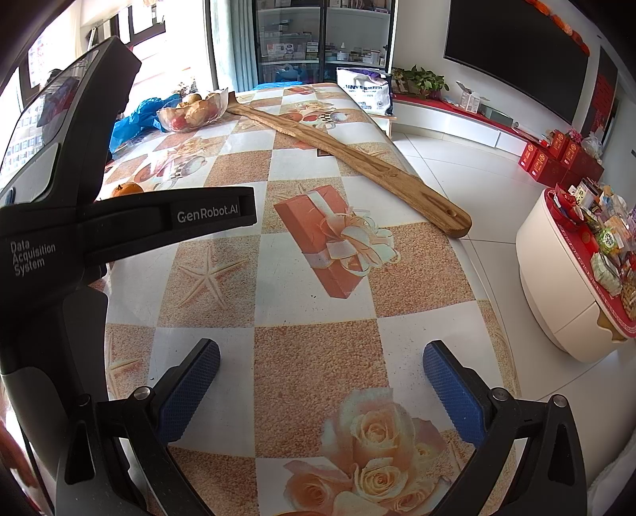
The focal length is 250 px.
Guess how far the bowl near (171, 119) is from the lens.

262mm.

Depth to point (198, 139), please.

Around 265mm.

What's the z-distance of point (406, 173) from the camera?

It's about 185mm away.

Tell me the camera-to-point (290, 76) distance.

That's 1309mm.

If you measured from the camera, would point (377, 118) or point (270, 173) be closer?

Point (270, 173) sits closer.

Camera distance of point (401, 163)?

211mm from the camera.

